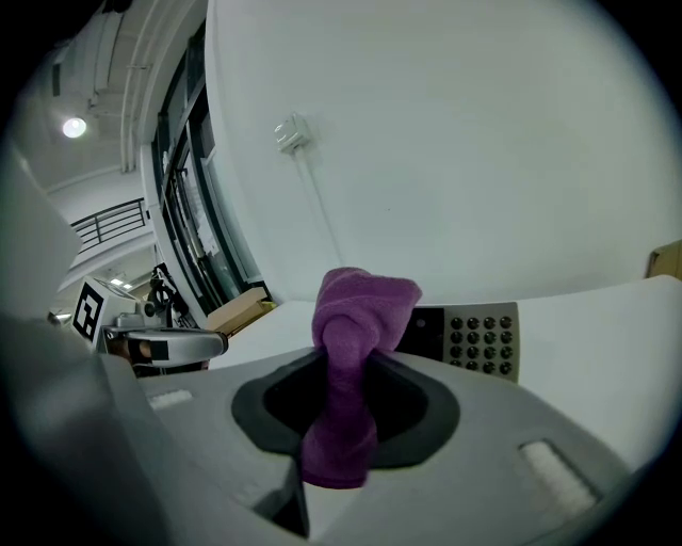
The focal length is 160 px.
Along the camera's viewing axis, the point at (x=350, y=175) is 35.1cm out.
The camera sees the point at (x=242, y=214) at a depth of 53.9cm.
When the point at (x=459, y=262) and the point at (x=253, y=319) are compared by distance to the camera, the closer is the point at (x=459, y=262).
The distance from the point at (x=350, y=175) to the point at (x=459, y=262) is 32.4cm.
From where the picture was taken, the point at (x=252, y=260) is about 124.4cm away.
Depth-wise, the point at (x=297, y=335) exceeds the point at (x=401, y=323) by 26.8cm.
